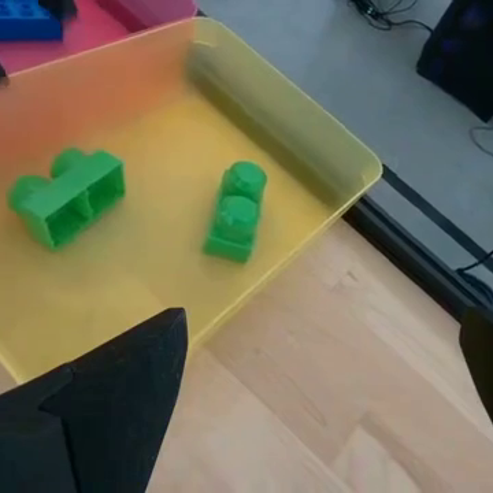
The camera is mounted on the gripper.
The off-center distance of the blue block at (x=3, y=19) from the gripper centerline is 21.7cm left.
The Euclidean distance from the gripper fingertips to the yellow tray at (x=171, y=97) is 30.5cm.
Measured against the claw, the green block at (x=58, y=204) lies left.
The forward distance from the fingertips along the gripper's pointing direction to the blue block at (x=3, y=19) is 26.8cm.
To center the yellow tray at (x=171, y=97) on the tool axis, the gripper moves 10.0cm left and 4.4cm up.
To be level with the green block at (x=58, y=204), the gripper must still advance 14.6cm.
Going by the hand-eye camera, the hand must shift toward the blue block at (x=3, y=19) up.
